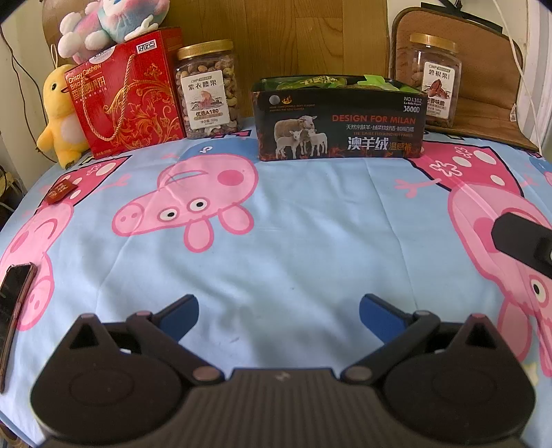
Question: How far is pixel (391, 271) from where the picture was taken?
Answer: 0.167 meters

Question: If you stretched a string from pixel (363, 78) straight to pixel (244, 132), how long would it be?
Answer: 0.197 meters

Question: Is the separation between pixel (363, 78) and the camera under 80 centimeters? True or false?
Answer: true

